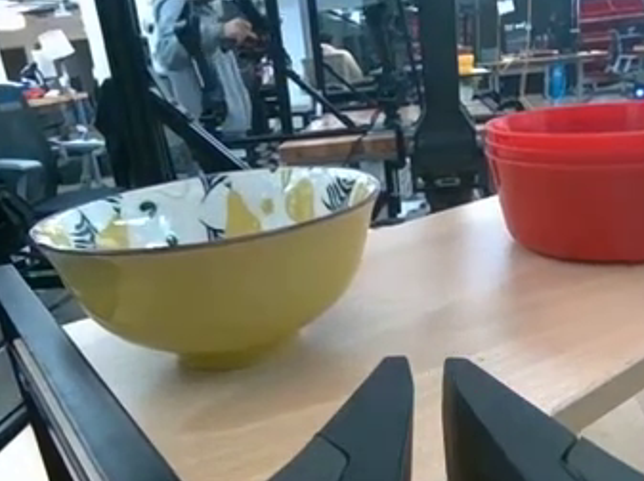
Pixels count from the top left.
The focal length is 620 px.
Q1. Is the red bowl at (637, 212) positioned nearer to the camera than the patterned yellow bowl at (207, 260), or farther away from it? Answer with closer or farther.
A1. farther

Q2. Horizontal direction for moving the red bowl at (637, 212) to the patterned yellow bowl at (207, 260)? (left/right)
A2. left

